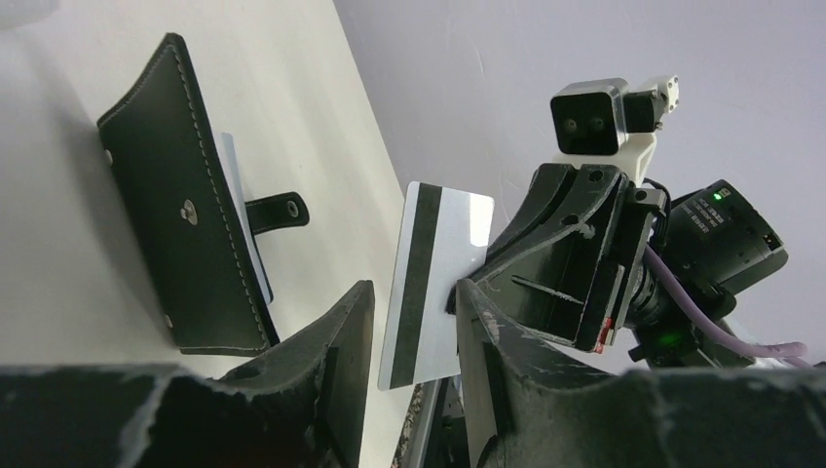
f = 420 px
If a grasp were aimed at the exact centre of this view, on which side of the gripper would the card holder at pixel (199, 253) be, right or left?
left

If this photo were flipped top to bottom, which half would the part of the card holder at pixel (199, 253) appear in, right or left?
left

